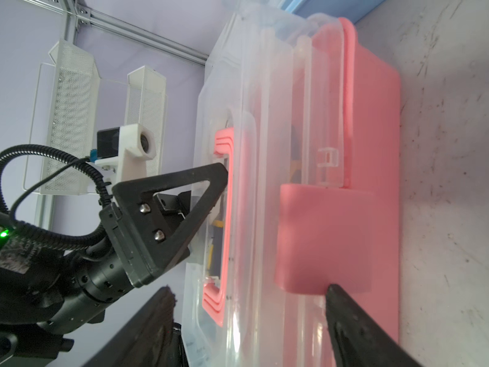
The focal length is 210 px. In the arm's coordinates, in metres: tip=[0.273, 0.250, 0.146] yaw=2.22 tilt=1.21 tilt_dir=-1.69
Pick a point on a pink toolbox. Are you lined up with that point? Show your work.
Pink toolbox: at (282, 232)
Where the gripper would land, going straight down: (273, 294)
Offset right in the picture ≈ 0.011 m
Offset up in the picture ≈ 0.028 m
Picture right, in the arm's axes = (cos(yaw), sin(yaw)) = (cos(2.22), sin(2.22)) = (-0.605, 0.797)
Picture up, in the arm's axes = (-sin(yaw), cos(yaw)) = (-0.797, -0.605)
Move = offset right × picture right + offset up × picture up = 0.011 × (-0.605, 0.797) + 0.028 × (-0.797, -0.605) = (-0.029, -0.008) m
New position = tip + move = (0.273, 0.250) + (-0.029, -0.008) = (0.244, 0.242) m
Length of the move = √((-0.029)² + (-0.008)²) = 0.030 m
Lined up (within 0.02 m)? 0.030 ≥ 0.02, so no
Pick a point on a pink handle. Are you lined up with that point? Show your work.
Pink handle: at (217, 315)
Where the gripper would land, going straight down: (273, 294)
Offset right in the picture ≈ -0.053 m
Offset up in the picture ≈ -0.022 m
Picture right, in the arm's axes = (cos(yaw), sin(yaw)) = (cos(2.22), sin(2.22)) = (-0.605, 0.797)
Picture up, in the arm's axes = (-sin(yaw), cos(yaw)) = (-0.797, -0.605)
Move = offset right × picture right + offset up × picture up = -0.053 × (-0.605, 0.797) + (-0.022) × (-0.797, -0.605) = (0.050, -0.029) m
New position = tip + move = (0.273, 0.250) + (0.050, -0.029) = (0.323, 0.221) m
Length of the move = √(0.050² + (-0.029)²) = 0.058 m
Lined up (within 0.02 m)? 0.058 ≥ 0.02, so no
